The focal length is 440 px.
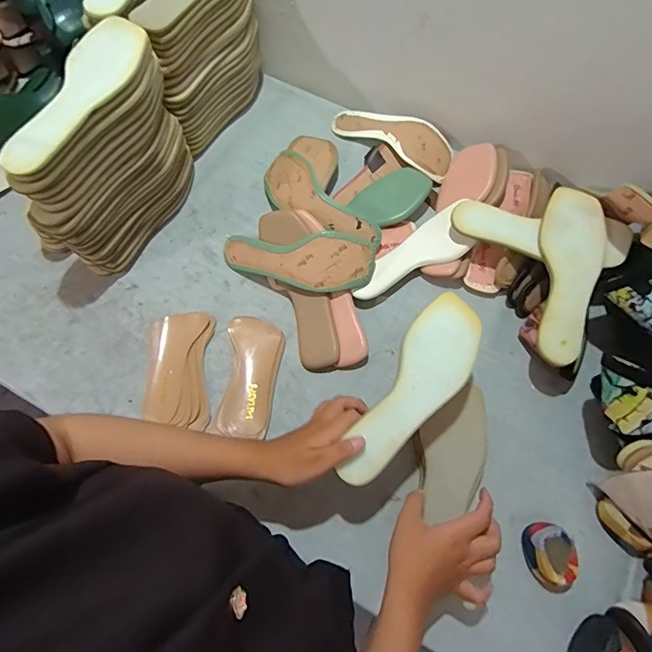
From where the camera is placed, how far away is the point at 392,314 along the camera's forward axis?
26.07 inches

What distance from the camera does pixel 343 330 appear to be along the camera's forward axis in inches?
24.91

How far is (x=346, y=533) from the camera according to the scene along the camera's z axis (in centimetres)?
56.2

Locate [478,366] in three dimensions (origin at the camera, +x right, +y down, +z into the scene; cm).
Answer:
(21.4, 5.4, 63.5)

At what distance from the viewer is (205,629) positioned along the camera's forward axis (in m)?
0.237

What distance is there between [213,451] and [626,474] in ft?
1.525

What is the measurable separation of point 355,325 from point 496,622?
1.248 ft

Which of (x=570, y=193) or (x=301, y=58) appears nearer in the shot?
(x=570, y=193)

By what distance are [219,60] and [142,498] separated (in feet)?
2.173

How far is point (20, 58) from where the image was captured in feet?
2.521

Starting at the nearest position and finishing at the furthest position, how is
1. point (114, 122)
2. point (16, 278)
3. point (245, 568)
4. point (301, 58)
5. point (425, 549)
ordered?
point (245, 568)
point (425, 549)
point (114, 122)
point (16, 278)
point (301, 58)

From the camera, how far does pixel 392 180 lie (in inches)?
28.23

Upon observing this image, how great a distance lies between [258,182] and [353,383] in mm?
378

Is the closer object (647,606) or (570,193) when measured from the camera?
(647,606)

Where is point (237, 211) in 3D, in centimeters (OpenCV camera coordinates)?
(-14.8, -19.2, 72.4)

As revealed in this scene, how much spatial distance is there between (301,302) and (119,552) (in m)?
0.436

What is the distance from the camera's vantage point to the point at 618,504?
1.801ft

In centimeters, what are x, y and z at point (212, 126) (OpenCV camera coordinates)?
(-20.0, -35.3, 75.0)

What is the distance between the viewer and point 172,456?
1.457 ft

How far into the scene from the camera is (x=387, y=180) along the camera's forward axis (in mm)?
721

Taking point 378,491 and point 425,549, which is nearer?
point 425,549

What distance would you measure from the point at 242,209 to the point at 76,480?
53.6cm

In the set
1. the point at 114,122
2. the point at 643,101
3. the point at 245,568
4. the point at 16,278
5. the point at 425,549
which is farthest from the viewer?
the point at 16,278
